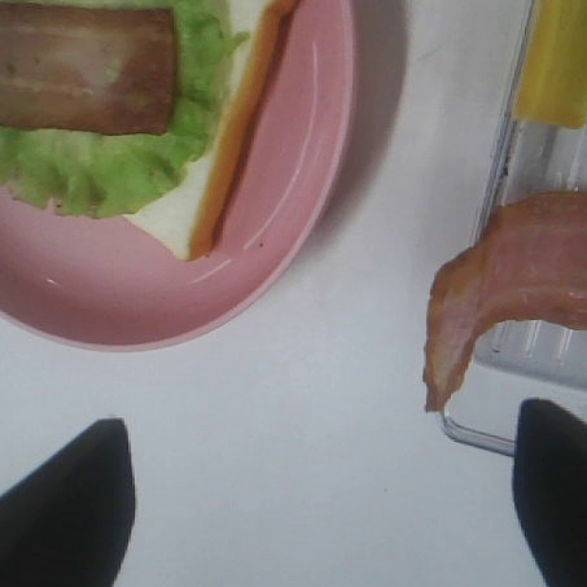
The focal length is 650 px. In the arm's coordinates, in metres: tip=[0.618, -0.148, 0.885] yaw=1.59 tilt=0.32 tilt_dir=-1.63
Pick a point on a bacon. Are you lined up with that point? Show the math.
Bacon: at (18, 65)
Going straight down, the gripper lands at: (418, 253)
Error right in the image ≈ -0.147 m
Error up in the image ≈ 0.066 m
Image right, in the arm's axes = (cos(yaw), sin(yaw)) = (cos(1.59), sin(1.59)) = (-0.019, 1.000)
Image up, in the arm's axes = (-sin(yaw), cos(yaw)) = (-1.000, -0.019)
Move = error right · image right + error up · image up = -0.147 · (-0.019, 1.000) + 0.066 · (-1.000, -0.019) = (-0.063, -0.148) m
New position = tip + move = (0.618, -0.148) + (-0.063, -0.148) = (0.555, -0.296) m
Distance to move = √((-0.063)² + (-0.148)²) = 0.161 m
Lined up (within 0.02 m)? 0.161 ≥ 0.02, so no
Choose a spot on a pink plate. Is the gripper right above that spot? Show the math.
Pink plate: at (87, 281)
Going straight down, the gripper lands at: (418, 253)
Error right in the image ≈ -0.138 m
Error up in the image ≈ -0.021 m
Image right, in the arm's axes = (cos(yaw), sin(yaw)) = (cos(1.59), sin(1.59)) = (-0.019, 1.000)
Image up, in the arm's axes = (-sin(yaw), cos(yaw)) = (-1.000, -0.019)
Move = error right · image right + error up · image up = -0.138 · (-0.019, 1.000) + (-0.021) · (-1.000, -0.019) = (0.024, -0.138) m
New position = tip + move = (0.618, -0.148) + (0.024, -0.138) = (0.642, -0.286) m
Distance to move = √(0.024² + (-0.138)²) = 0.140 m
Lined up (within 0.02 m)? 0.140 ≥ 0.02, so no
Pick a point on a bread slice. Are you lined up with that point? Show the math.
Bread slice: at (179, 219)
Going straight down, the gripper lands at: (418, 253)
Error right in the image ≈ -0.087 m
Error up in the image ≈ 0.013 m
Image right, in the arm's axes = (cos(yaw), sin(yaw)) = (cos(1.59), sin(1.59)) = (-0.019, 1.000)
Image up, in the arm's axes = (-sin(yaw), cos(yaw)) = (-1.000, -0.019)
Move = error right · image right + error up · image up = -0.087 · (-0.019, 1.000) + 0.013 · (-1.000, -0.019) = (-0.011, -0.087) m
New position = tip + move = (0.618, -0.148) + (-0.011, -0.087) = (0.607, -0.235) m
Distance to move = √((-0.011)² + (-0.087)²) = 0.088 m
Lined up (within 0.02 m)? 0.088 ≥ 0.02, so no
